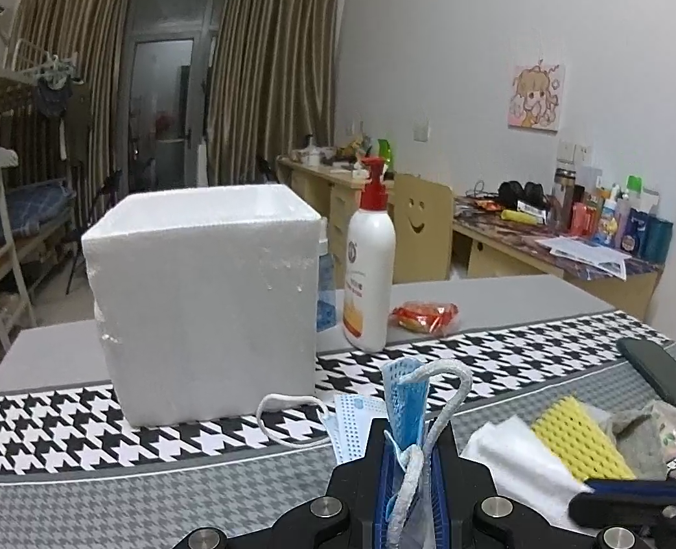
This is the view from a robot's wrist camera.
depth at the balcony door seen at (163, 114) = 11 feet
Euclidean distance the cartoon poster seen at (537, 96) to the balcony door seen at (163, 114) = 11 feet
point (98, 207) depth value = 9 feet
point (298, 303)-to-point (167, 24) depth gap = 9 feet
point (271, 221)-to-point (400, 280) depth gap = 4 feet
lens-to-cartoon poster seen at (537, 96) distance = 5 feet
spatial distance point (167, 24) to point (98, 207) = 6 feet
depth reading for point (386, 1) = 9 feet
